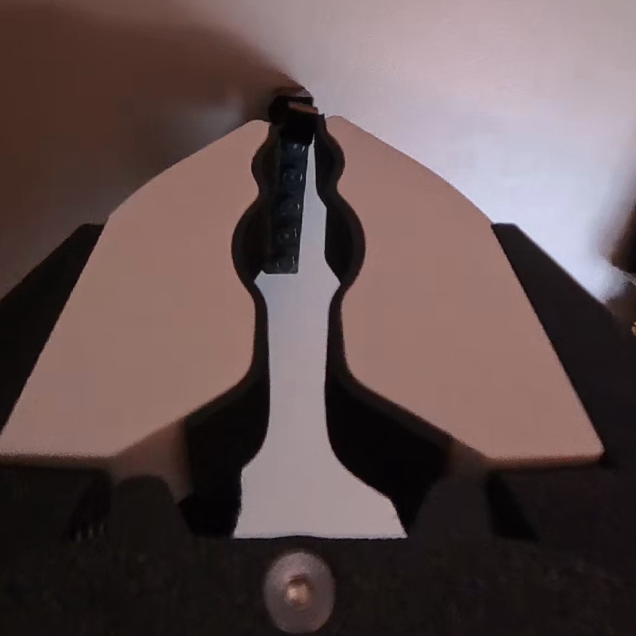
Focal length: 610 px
Tell me how far into the scene the point at (x=336, y=118) sits, measured from the camera. Answer in m. Number only. -> 0.119
Which is the far one, the point at (x=351, y=215) or the point at (x=292, y=530)? -> point at (x=292, y=530)
As seen in the photo, which lies farther from the camera: the point at (x=258, y=307) or the point at (x=471, y=115)? -> point at (x=471, y=115)
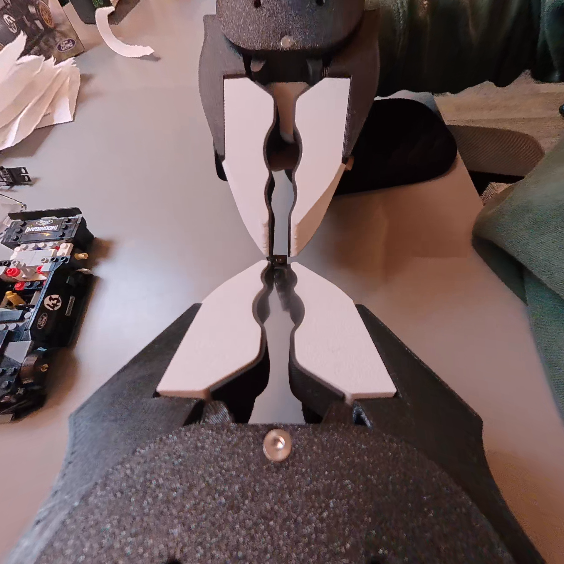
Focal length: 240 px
Tell me how far into the scene the point at (x=530, y=386) sits, measured from the camera. Answer in m. Number only. -> 0.162
Which is the far one, the point at (x=167, y=218) or the point at (x=25, y=423)? -> point at (x=167, y=218)
As seen in the photo, which lies farther from the camera: the point at (x=299, y=285) or the point at (x=24, y=135)? -> point at (x=24, y=135)
